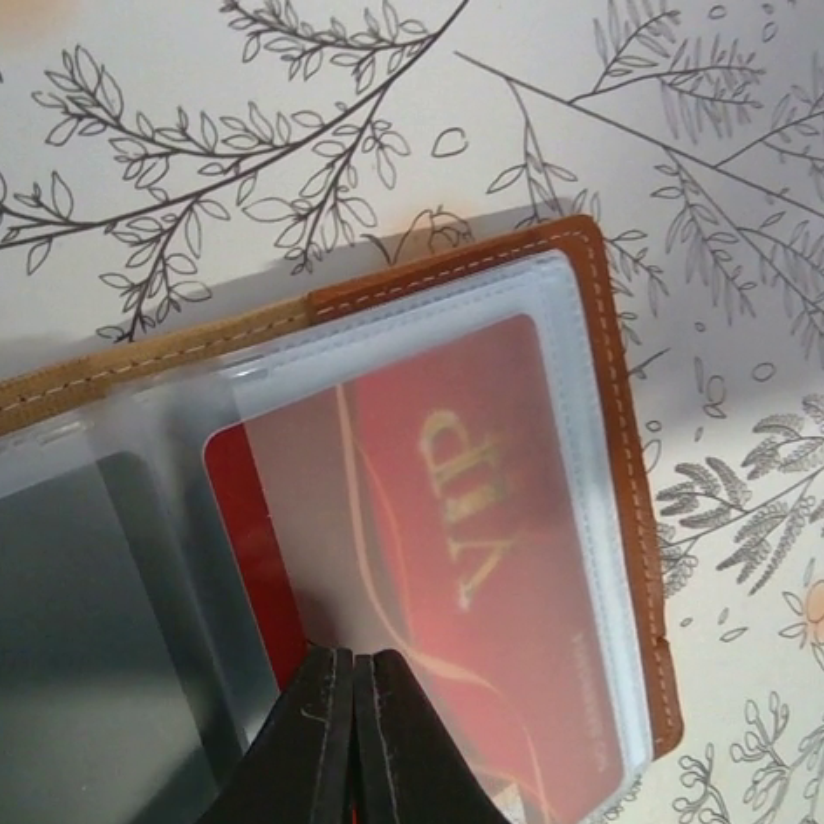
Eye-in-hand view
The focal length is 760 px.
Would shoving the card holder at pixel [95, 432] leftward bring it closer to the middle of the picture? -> no
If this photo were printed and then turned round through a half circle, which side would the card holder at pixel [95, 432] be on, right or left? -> right
